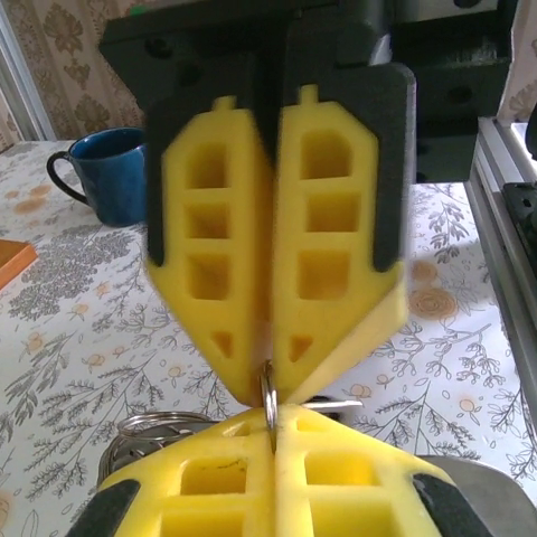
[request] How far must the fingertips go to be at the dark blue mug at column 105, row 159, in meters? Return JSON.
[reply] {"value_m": 0.404}
